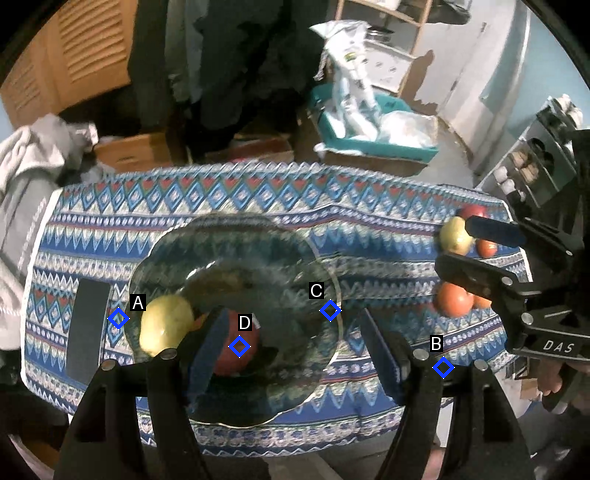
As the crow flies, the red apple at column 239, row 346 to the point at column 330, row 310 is 4.0in.
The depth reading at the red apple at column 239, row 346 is 7.7in.
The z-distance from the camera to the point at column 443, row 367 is 2.5in.
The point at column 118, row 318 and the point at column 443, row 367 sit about 13.6in from each other.
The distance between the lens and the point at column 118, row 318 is 9.1in.
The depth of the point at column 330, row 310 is 9.1in.
